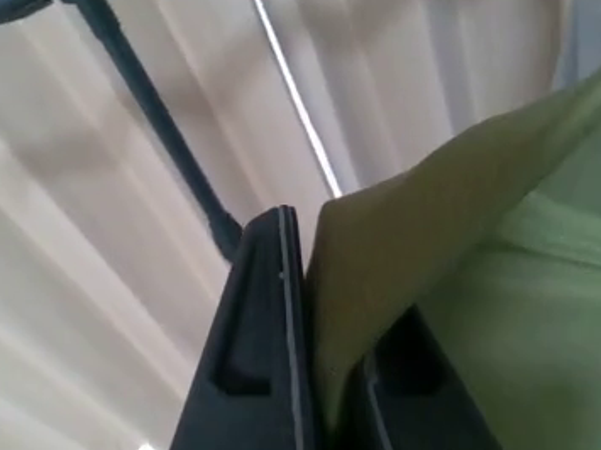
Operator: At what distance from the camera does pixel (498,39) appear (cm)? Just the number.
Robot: 78.7
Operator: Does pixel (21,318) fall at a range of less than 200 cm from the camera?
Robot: yep
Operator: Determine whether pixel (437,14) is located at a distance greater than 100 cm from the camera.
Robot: nope
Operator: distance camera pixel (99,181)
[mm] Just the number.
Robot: 782
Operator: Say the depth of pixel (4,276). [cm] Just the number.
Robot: 86.2
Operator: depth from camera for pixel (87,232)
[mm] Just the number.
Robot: 838
